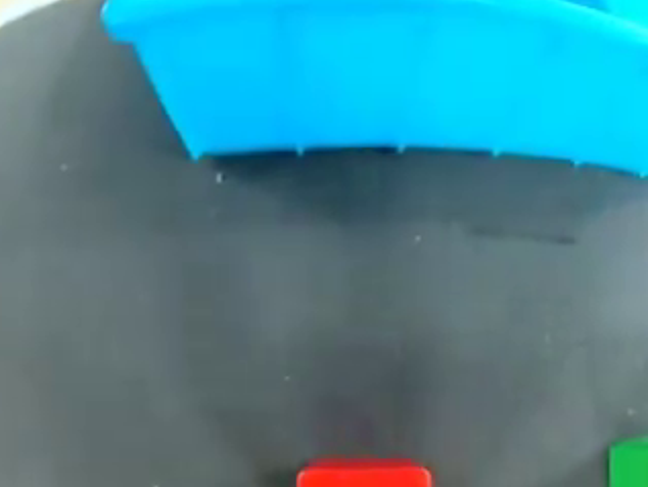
the spot at [575, 78]/the spot at [254, 168] closer to camera: spot at [575, 78]
the spot at [438, 150] distance from lens (cm): 14.8
line length the spot at [575, 78] to the spot at [616, 377] (cm): 9.7
the spot at [399, 322] depth (cm): 12.4
camera depth of the spot at [616, 377] (cm): 11.4
distance between the spot at [438, 150] and the spot at [207, 471] (cm): 12.9
the spot at [207, 471] depth (cm): 10.9
